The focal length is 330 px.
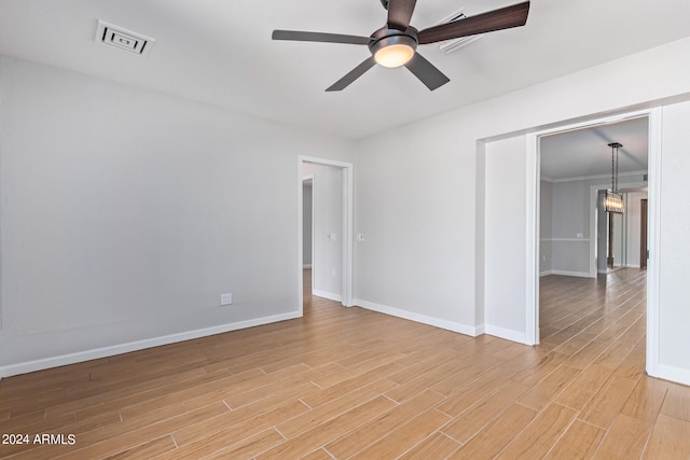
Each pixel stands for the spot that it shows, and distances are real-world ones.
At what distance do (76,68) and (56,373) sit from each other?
2551 mm

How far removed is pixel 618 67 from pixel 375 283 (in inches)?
136

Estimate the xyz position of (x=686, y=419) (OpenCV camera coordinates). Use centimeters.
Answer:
(209, 116, 204)

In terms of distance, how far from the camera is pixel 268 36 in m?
2.35

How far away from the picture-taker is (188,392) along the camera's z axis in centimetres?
240

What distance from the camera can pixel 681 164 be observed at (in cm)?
251

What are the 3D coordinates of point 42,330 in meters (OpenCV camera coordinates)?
(-2.53, 0.84, 2.79)

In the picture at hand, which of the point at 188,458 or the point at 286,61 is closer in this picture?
the point at 188,458

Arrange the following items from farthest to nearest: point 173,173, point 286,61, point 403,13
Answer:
point 173,173, point 286,61, point 403,13

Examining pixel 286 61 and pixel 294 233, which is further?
pixel 294 233

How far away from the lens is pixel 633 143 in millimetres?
5180

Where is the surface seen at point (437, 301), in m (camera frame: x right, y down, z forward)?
(1.11, 0.86, 4.01)

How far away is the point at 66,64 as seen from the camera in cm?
276

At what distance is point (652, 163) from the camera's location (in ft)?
8.64

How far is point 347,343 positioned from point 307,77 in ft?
8.53

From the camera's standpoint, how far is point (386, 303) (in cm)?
466

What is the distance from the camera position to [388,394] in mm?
2359

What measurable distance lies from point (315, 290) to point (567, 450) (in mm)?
4488

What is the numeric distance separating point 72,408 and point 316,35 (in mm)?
2783

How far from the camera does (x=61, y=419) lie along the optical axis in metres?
2.07

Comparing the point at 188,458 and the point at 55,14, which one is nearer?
the point at 188,458

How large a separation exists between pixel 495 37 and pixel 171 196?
3.21 meters

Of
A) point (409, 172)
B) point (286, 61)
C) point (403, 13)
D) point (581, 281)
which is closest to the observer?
point (403, 13)
